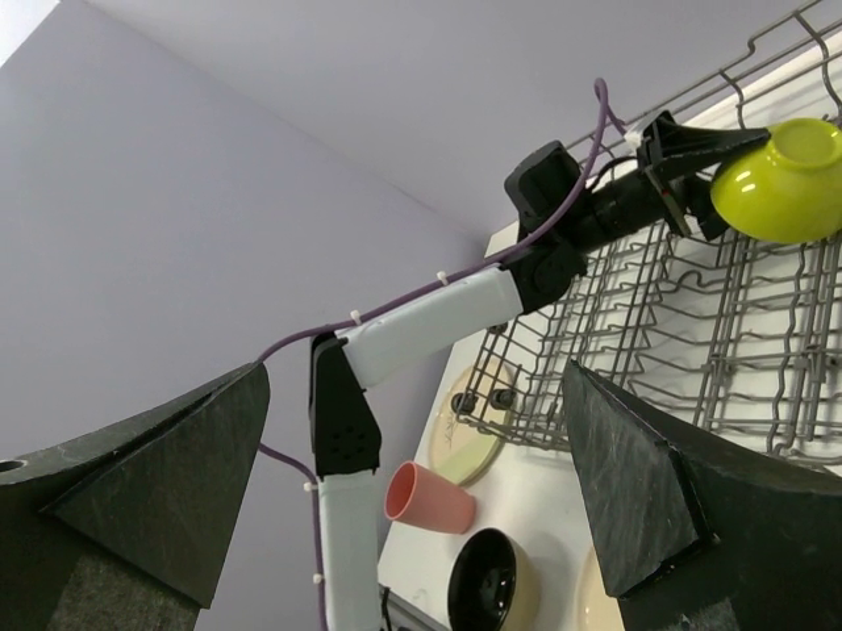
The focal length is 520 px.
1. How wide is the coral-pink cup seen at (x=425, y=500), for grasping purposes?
About 6.5 cm.
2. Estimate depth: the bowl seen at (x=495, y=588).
About 55.8 cm.
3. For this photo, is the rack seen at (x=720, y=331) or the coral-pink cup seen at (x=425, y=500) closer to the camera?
The rack.
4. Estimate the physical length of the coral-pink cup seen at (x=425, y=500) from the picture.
About 12.2 cm.
